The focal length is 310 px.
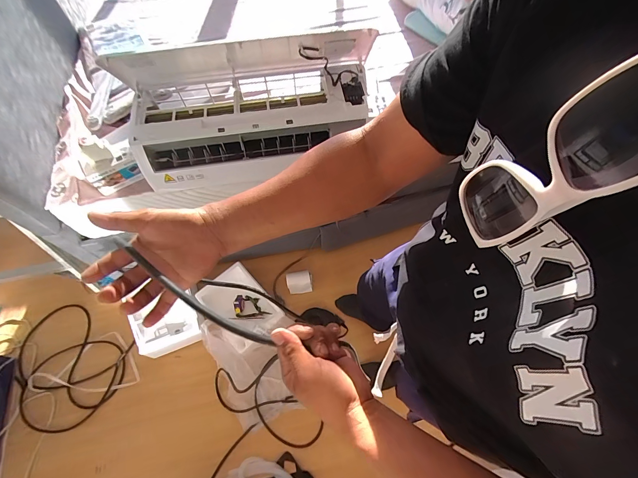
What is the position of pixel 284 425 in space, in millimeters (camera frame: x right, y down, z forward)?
(-130, 711, 1176)

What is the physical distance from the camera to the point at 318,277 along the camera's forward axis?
1.440 metres

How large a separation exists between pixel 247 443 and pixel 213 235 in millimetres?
1085

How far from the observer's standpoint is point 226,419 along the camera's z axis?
1.236 m

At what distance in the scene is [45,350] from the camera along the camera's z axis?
4.437 ft

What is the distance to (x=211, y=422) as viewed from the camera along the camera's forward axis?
1222 mm

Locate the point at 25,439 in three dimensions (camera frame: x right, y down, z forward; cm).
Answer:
(-113.1, 77.0, 118.9)

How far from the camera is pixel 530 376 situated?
215mm

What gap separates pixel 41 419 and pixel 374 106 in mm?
1701

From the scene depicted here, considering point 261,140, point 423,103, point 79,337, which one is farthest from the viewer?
point 79,337

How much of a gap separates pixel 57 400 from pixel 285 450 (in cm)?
94.4

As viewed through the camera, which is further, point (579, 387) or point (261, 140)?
point (261, 140)

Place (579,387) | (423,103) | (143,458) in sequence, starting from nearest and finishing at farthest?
(579,387), (423,103), (143,458)

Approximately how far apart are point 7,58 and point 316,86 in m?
0.977

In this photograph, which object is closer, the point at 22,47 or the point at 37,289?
the point at 22,47

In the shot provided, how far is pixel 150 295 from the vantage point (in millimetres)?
395

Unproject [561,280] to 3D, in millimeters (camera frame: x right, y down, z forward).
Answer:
(165, 28, 211)

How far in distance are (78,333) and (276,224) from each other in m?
1.469

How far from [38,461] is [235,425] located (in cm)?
72.5

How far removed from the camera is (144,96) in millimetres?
977

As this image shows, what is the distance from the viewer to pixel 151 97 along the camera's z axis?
3.268 ft

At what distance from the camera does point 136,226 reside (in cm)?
35.9

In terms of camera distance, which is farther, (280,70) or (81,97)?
(81,97)
